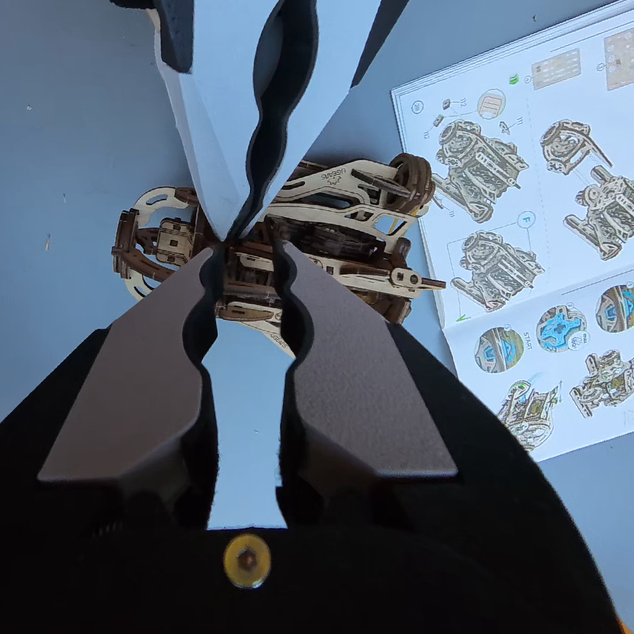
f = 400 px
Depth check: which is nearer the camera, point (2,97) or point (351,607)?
point (351,607)
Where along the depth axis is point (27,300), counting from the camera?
21.5 cm
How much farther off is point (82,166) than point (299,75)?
7.5 cm
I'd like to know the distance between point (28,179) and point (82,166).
3.0 cm
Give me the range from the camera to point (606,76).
22.9 cm
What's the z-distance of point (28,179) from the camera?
18.6 cm
